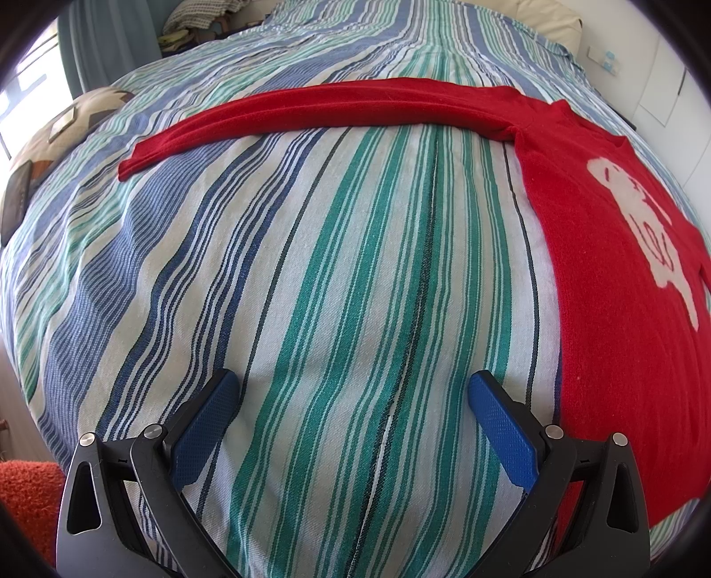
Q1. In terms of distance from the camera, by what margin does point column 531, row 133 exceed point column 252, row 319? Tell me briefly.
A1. It's 2.7 inches farther away.

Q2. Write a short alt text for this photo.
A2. Red long-sleeved top laid out on striped bedding

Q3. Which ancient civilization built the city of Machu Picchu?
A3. The Inca

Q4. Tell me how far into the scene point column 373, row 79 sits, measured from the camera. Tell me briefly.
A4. Around 8.9 inches.

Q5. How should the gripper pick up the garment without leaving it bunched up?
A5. Pinch it gently by the shoulders or an edge, lift it slowly, and let the fabric hang straight.

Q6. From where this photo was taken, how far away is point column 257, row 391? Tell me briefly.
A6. About 3.5 inches from the camera.

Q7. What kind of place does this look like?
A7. It looks like a bedroom, with the camera facing a bed.

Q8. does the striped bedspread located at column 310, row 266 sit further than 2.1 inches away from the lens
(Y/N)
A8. Y.

